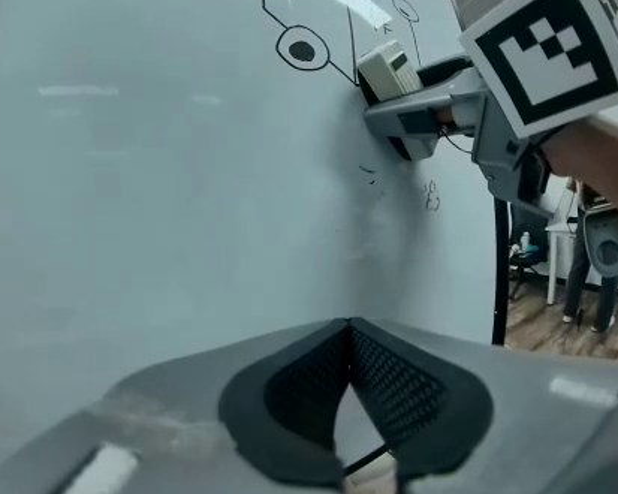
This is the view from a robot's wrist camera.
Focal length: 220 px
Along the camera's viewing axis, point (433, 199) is 9.5 inches out.
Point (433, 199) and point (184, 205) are 10.0 inches apart.
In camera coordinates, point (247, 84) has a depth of 5.7 inches.
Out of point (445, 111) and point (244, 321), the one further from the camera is point (244, 321).
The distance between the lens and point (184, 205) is 5.7 inches.
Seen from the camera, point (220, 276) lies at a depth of 6.3 inches.
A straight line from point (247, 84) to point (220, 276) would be 5.7 inches long.
